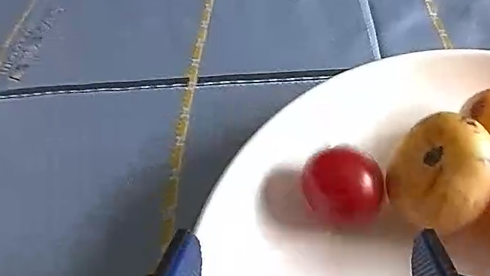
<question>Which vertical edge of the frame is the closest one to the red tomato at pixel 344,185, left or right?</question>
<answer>right</answer>
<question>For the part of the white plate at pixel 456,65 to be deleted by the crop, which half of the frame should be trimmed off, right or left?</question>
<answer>right</answer>
